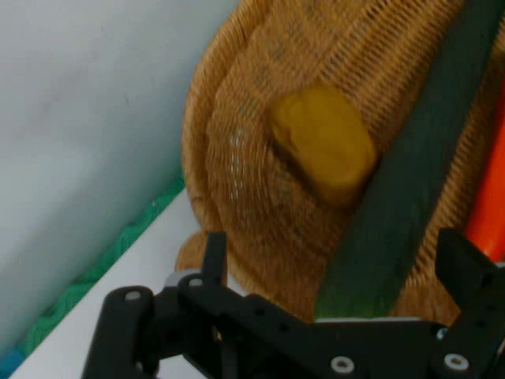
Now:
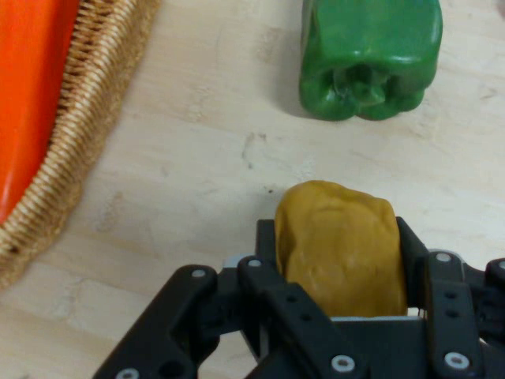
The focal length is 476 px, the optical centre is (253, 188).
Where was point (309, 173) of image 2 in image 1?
out of view
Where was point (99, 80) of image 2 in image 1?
out of view
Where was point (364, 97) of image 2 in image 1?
out of view
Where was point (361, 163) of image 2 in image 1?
out of view
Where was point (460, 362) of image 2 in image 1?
on the gripper
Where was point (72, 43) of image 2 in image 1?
out of view
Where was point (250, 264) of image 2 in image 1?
on the gripper
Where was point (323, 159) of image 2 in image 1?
out of view
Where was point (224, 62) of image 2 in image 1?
out of view
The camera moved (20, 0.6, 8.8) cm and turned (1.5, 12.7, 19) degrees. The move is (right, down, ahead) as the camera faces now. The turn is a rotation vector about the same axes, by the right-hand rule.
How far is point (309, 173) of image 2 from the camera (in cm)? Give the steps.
In image 1: out of view, so can't triangulate
Depth ≈ 25.2 cm
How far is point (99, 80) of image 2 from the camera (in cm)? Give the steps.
In image 1: out of view, so can't triangulate
Depth ≈ 24.7 cm
